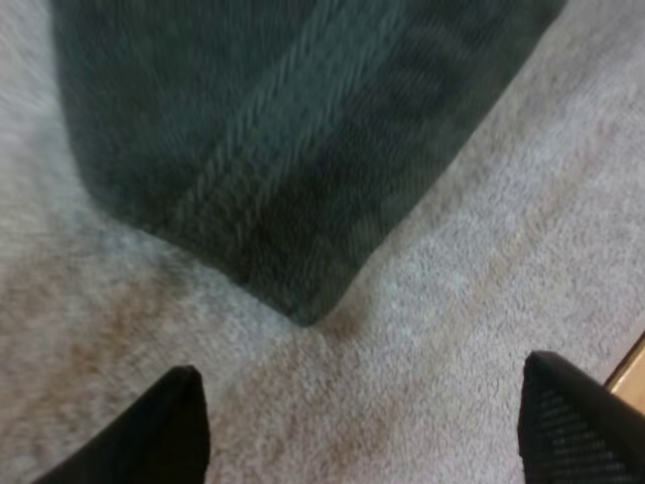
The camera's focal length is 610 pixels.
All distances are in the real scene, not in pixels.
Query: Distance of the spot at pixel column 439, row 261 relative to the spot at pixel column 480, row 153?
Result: 0.041 m
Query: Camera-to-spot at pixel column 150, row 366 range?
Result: 0.202 m
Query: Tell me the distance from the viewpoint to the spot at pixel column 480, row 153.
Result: 0.221 m
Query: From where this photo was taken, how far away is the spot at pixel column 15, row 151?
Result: 0.197 m
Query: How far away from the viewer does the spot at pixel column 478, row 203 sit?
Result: 0.220 m
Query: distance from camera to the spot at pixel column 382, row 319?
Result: 0.215 m
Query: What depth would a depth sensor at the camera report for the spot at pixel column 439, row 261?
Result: 0.218 m
